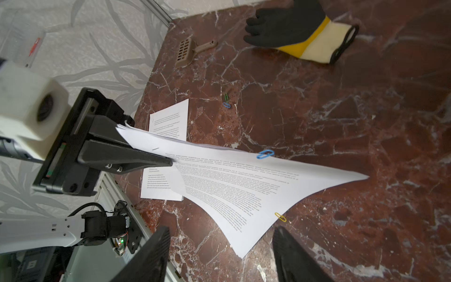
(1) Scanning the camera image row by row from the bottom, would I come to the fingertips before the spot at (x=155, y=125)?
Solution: yes
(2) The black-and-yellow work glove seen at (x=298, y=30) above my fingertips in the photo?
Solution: yes
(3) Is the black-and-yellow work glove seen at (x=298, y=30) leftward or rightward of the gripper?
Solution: right
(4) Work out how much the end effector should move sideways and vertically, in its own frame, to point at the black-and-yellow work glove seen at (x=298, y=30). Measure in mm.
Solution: right by 158, up by 133
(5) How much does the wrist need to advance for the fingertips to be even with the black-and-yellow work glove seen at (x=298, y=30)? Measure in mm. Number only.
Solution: 326
